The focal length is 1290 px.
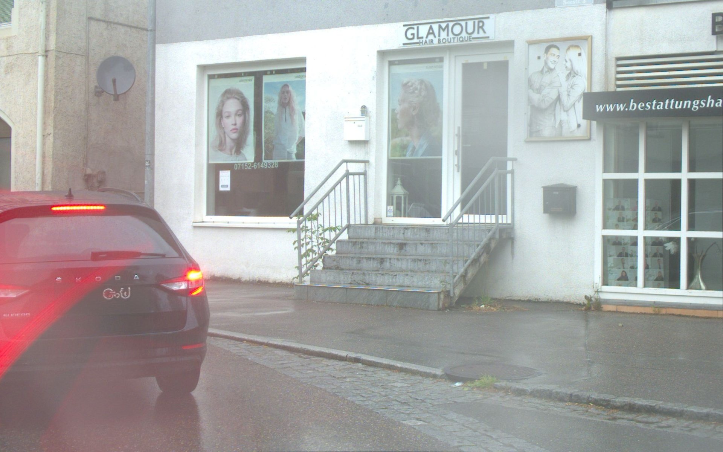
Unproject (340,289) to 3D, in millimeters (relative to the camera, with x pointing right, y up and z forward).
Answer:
(-226, -838, 15920)

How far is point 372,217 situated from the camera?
698 inches

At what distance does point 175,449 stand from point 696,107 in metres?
8.43

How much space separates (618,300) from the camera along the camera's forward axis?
49.9 ft

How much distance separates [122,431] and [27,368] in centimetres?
71

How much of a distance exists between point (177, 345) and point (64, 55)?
14483mm

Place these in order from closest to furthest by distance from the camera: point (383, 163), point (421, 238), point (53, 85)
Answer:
point (421, 238), point (383, 163), point (53, 85)

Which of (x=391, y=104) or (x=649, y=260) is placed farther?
(x=391, y=104)

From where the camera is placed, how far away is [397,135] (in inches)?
697

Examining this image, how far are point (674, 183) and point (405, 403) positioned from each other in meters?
7.39

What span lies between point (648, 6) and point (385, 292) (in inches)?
183

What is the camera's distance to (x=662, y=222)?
15518 millimetres

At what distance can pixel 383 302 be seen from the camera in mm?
15517

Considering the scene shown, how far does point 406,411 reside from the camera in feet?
29.5

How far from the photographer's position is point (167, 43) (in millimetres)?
19971

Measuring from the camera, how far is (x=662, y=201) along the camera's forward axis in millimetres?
15684

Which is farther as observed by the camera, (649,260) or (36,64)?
(36,64)

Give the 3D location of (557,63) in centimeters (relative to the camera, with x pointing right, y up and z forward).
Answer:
(247, 194, 1602)

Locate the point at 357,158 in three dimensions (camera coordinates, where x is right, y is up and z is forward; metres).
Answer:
(-0.02, 0.86, 17.90)

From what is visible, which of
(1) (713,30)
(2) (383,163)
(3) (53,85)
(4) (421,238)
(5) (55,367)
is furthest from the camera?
(3) (53,85)

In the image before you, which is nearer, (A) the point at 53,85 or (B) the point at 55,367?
(B) the point at 55,367

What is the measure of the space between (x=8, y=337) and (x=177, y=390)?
110cm

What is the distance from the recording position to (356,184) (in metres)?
17.8
